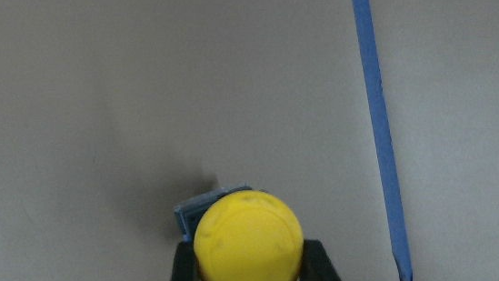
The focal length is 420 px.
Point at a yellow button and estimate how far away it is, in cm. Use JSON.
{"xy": [248, 242], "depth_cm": 14.6}
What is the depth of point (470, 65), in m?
0.245
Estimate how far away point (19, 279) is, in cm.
21.6
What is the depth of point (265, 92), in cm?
23.0
